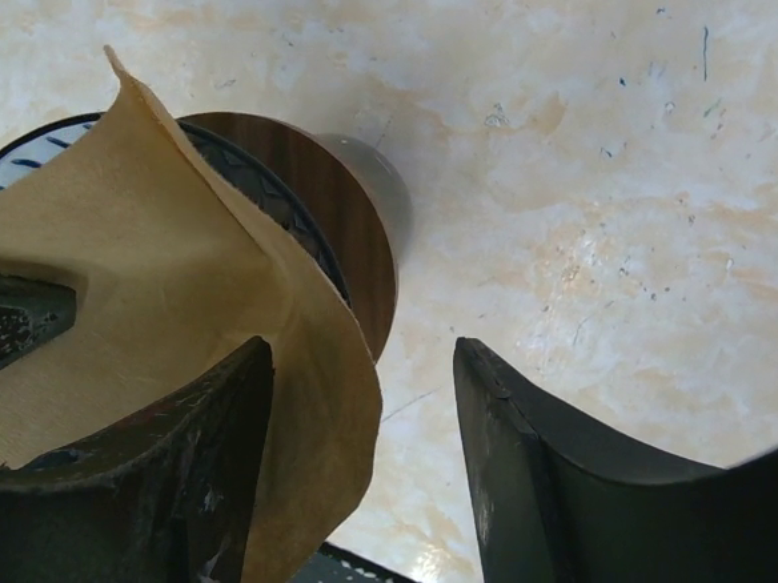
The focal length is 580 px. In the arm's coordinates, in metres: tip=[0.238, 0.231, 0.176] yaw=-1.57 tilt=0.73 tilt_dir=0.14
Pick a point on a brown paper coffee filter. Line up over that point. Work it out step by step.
Brown paper coffee filter: at (124, 224)
Spot straight below the gripper: (366, 346)
Gap right in the image ≈ -0.051 m
Gap up in the image ≈ 0.032 m
Image right, in the arm's axes = (cos(yaw), sin(yaw)) = (cos(-1.57), sin(-1.57)) = (0.001, -1.000)
Image up, in the arm's axes = (-sin(yaw), cos(yaw)) = (1.000, 0.001)
Move = gap right × image right + gap up × image up = -0.051 × (0.001, -1.000) + 0.032 × (1.000, 0.001) = (0.032, 0.051) m
Goal = tip + move = (0.238, 0.231) + (0.032, 0.051) = (0.270, 0.282) m
Length of the move = √(0.032² + 0.051²) = 0.060 m
Lined up to begin with (within 0.02 m)? 0.060 ≥ 0.02, so no
